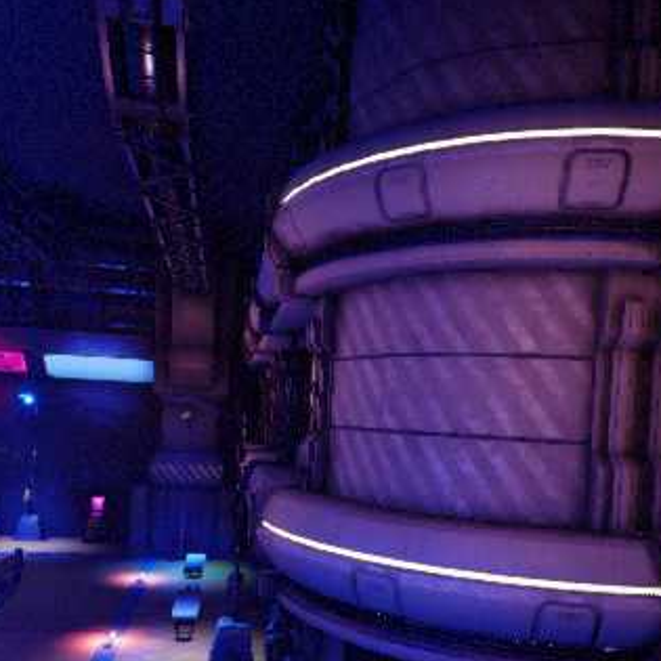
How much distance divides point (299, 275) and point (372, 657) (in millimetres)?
5682

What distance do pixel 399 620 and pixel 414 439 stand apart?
7.31 feet

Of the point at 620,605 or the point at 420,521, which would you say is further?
the point at 420,521

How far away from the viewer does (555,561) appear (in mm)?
6796

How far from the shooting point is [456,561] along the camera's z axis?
23.0ft

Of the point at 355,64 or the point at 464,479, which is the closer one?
the point at 464,479

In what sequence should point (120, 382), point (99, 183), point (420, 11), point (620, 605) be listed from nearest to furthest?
1. point (620, 605)
2. point (420, 11)
3. point (99, 183)
4. point (120, 382)

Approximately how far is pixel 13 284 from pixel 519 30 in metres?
24.1

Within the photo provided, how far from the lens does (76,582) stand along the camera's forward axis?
20.9m

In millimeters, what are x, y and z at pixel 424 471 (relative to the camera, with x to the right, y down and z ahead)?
(1189, 1817, 8295)

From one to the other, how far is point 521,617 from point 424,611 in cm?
105

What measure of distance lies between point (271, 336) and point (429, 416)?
8.45m

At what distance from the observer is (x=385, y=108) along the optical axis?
31.8 ft

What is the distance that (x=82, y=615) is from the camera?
17.5 meters

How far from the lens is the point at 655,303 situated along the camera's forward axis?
786 centimetres

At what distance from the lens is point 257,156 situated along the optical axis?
1879 cm

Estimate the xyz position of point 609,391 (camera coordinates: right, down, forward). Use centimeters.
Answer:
(322, 76, 776)

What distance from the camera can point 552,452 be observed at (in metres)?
7.84

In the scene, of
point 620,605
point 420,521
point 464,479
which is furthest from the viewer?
point 464,479

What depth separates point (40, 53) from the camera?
46.4ft

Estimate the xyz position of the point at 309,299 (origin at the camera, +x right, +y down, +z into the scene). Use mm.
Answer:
(-328, -404, 10594)

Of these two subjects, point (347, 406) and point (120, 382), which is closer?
point (347, 406)

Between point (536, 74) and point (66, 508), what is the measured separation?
1037 inches
